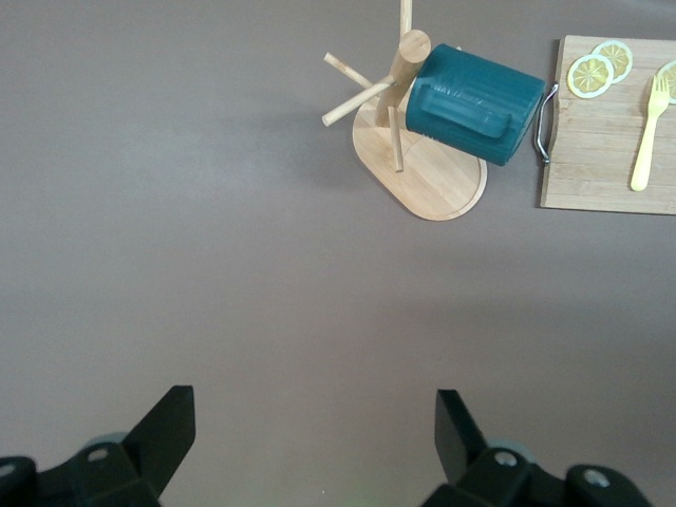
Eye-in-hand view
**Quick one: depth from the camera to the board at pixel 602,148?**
58.3 cm

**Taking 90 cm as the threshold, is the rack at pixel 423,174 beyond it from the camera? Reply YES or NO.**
NO

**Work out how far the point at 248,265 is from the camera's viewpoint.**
62.7 cm

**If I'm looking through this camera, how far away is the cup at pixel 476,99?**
32.5 cm

